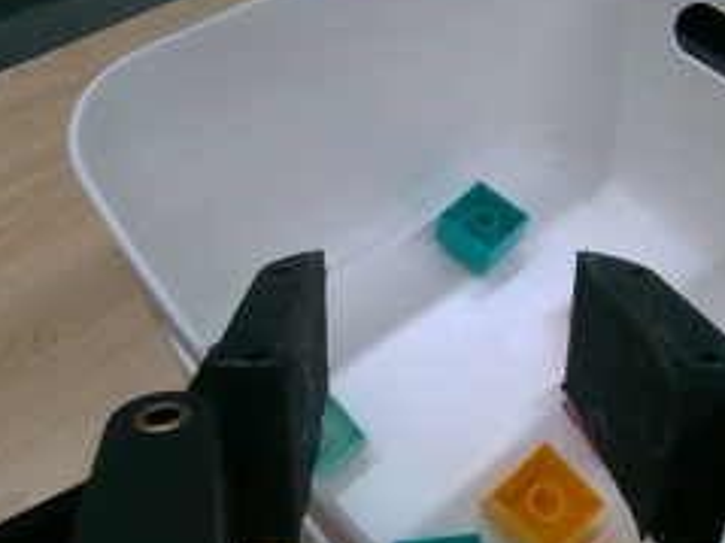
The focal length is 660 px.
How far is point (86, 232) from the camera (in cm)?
32.3
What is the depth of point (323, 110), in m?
0.245
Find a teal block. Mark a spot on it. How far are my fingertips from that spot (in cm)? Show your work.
Where the fingertips would meet: at (441, 314), depth ≈ 11.4 cm
Teal block: at (480, 219), depth ≈ 31.0 cm
Forward = object depth - fingertip depth = 31.0 - 11.4 = 19.6 cm
Right of the fingertips ≈ 3.5 cm
Down from the fingertips ≈ -3.2 cm
Distance = √(forward² + right² + down²) = √(19.6² + 3.5² + (-3.2)²) = 20.2 cm
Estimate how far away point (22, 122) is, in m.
0.360
